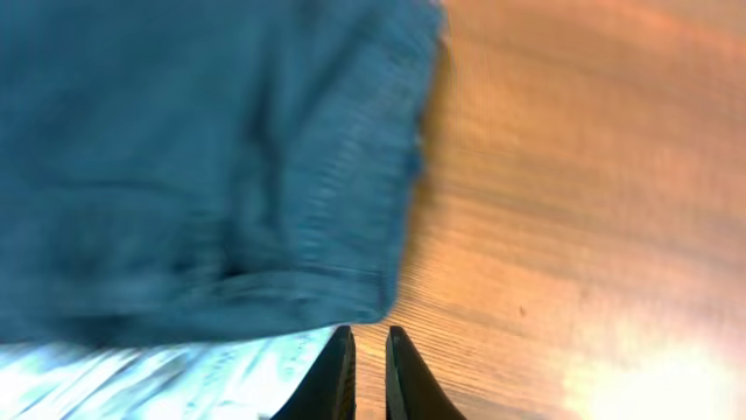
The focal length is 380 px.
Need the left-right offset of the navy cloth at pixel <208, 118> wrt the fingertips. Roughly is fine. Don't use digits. One hundred twenty-seven millimetres to the left
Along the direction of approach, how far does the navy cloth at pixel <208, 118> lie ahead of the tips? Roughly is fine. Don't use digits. Two hundred twenty millimetres
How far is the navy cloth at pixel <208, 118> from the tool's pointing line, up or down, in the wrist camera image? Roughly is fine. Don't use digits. Nine millimetres up
